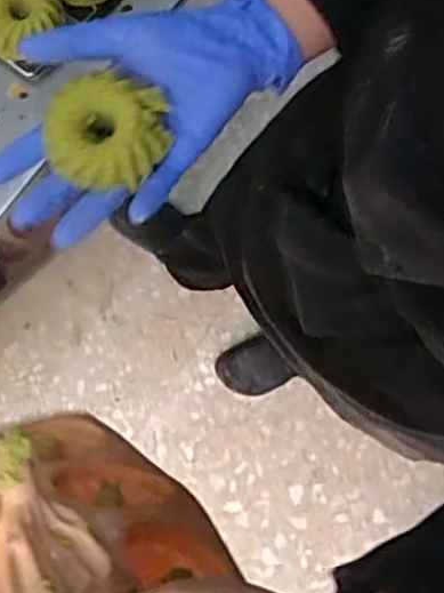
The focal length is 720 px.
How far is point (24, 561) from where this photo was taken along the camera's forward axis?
30.4 centimetres

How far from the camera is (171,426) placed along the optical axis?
50.87 inches

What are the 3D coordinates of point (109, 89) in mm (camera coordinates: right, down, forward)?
(-59, -108, 364)

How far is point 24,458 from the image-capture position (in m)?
0.330

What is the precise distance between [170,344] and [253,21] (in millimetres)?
934

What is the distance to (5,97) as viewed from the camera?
1.901 feet

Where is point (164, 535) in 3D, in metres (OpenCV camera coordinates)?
(-0.033, 0.127, 0.413)

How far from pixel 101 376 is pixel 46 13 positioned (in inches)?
32.97

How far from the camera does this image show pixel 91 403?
1.293 m

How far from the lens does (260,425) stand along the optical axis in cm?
131.5

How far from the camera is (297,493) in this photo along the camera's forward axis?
4.350 feet

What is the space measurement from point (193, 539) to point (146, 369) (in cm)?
87.4

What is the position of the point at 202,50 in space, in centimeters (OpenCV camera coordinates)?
(-1.1, -13.7, 39.1)

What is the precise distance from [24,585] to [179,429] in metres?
1.006

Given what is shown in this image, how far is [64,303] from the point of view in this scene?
4.232 ft

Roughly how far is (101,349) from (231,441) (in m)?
0.275

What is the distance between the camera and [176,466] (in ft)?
4.268

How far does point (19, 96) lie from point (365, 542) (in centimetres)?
102.9
